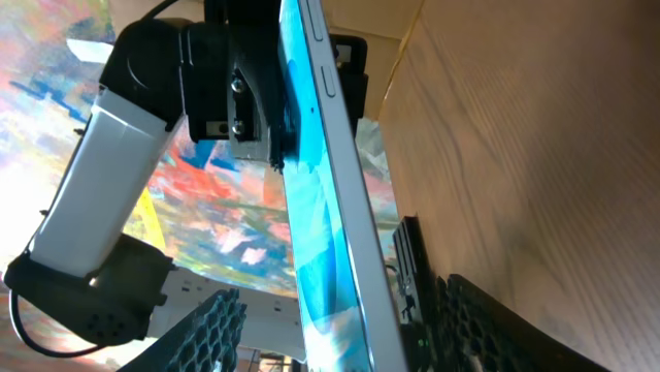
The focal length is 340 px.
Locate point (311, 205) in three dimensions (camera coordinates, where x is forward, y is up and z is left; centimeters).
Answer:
(9.8, -0.6, 0.4)

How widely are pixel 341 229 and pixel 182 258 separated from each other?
1499mm

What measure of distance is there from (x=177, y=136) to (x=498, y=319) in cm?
97.2

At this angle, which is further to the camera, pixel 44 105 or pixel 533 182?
pixel 44 105

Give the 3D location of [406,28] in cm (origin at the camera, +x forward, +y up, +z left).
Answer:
(68.3, 31.9, -16.4)

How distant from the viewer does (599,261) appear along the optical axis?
251 mm

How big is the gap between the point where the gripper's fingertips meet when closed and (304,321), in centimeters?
2.4

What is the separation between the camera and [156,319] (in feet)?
1.144

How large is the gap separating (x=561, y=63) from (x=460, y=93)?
0.170 m

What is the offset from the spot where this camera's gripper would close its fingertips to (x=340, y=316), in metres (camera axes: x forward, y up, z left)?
(-0.019, 0.005, -0.003)

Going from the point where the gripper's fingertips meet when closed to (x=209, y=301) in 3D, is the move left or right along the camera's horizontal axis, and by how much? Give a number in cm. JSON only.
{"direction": "left", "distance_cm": 3.0}

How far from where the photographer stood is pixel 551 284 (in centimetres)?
29.1

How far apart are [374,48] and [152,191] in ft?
2.734

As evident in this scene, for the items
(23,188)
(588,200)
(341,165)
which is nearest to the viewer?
(341,165)

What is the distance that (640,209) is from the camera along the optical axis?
228mm

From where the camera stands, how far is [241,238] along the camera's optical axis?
4.274 ft

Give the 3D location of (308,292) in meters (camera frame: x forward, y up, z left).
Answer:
(0.105, -0.034, 0.006)

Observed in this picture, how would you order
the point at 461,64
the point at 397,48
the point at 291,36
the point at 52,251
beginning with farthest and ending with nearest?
the point at 397,48 → the point at 461,64 → the point at 52,251 → the point at 291,36

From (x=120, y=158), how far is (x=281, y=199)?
873mm

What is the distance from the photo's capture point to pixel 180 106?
245 millimetres

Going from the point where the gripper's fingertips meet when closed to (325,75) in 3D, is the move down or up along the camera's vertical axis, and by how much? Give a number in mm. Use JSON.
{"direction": "up", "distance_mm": 63}

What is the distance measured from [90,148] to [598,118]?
39.7 centimetres

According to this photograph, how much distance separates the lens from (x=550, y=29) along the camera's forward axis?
0.324 meters

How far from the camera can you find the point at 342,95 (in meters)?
0.086

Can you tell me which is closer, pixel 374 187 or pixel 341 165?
pixel 341 165

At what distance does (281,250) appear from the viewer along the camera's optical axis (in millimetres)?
1376
